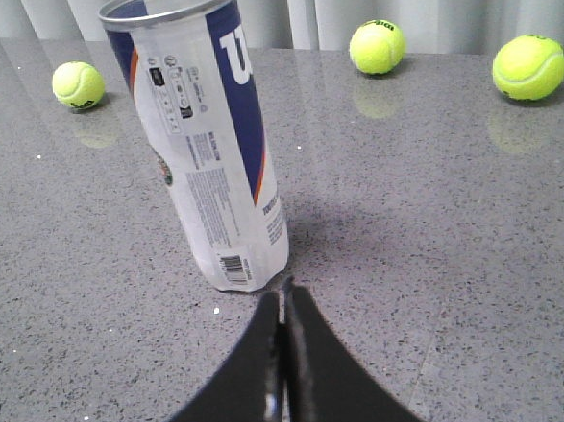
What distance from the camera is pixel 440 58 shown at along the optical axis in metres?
0.619

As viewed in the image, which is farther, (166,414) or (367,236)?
(367,236)

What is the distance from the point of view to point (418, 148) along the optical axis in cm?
47.2

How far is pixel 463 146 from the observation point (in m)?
0.462

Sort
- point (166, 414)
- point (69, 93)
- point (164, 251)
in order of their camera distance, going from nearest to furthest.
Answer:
1. point (166, 414)
2. point (164, 251)
3. point (69, 93)

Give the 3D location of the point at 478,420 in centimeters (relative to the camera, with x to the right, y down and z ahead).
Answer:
(10.7, 11.4, 26.4)

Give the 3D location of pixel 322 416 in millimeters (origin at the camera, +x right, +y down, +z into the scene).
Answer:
(5, 28, 66)

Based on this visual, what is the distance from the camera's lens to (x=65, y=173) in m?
0.546

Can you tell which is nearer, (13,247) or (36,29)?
(13,247)

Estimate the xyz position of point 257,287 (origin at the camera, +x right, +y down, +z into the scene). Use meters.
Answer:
(-0.019, 0.057, 0.357)

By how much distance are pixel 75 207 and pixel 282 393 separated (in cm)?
45.9

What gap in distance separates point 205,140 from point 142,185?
0.254m

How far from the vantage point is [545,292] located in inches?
12.60

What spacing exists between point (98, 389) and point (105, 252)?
13.9cm

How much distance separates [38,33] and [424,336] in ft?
3.316

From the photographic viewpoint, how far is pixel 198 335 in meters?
0.337

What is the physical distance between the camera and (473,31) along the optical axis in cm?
61.8

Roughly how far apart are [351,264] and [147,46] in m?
0.218

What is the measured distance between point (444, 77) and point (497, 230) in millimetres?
279

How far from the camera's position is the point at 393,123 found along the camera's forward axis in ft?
1.697

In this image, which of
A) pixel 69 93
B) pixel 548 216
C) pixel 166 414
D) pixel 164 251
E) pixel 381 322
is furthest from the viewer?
pixel 69 93

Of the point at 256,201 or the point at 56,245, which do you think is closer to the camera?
the point at 256,201

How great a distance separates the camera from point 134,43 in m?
0.233
